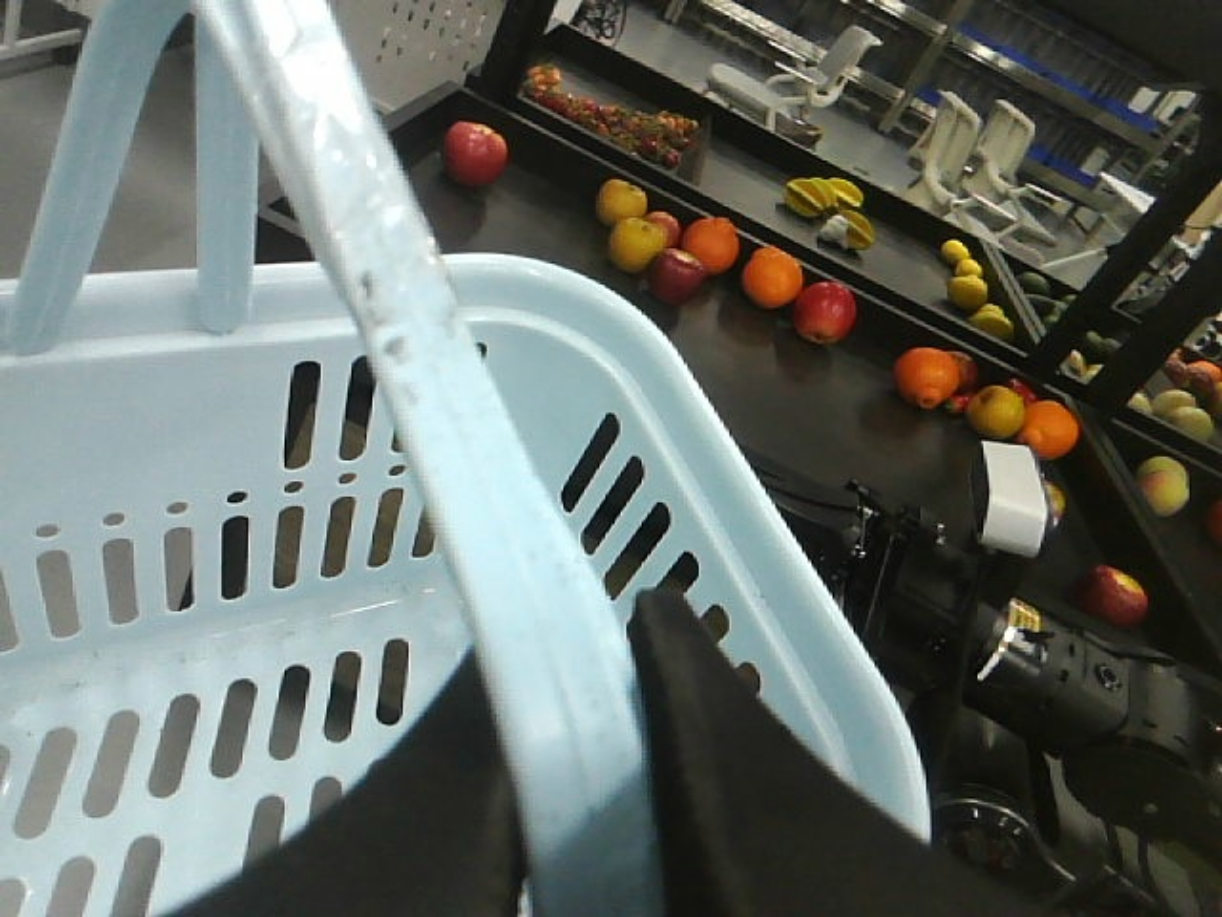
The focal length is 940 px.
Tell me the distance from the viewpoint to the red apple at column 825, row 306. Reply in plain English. In this image, the depth of the red apple at column 825, row 306 is roughly 1.410 meters.
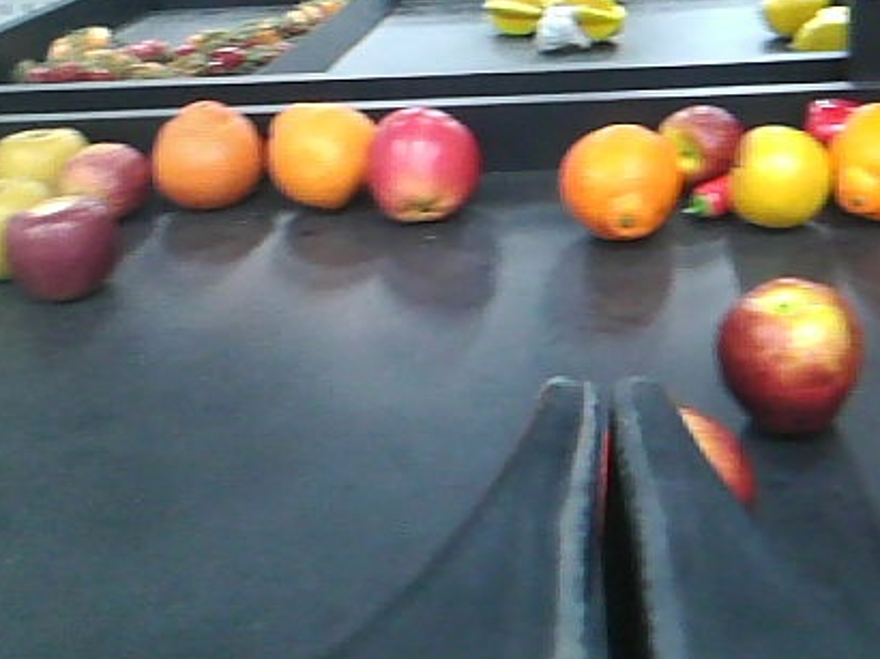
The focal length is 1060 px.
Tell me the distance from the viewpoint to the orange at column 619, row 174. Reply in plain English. In this image, the depth of the orange at column 619, row 174 is roughly 0.816 meters.
